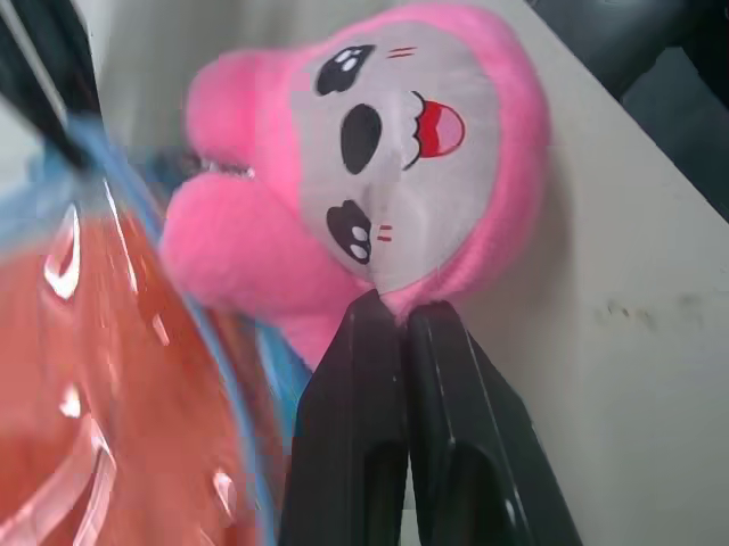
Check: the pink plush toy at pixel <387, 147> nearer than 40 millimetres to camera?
No
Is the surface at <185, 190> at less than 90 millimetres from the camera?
No
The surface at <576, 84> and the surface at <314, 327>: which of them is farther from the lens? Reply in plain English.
That's the surface at <576, 84>.
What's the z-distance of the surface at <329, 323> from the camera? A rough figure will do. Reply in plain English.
It's roughly 102 millimetres from the lens.
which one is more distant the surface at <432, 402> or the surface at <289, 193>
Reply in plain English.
The surface at <289, 193> is the farther one.
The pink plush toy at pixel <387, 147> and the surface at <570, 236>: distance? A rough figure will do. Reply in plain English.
Just about 81 millimetres.
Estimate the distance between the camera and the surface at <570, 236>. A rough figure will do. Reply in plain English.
Roughly 148 millimetres from the viewpoint.
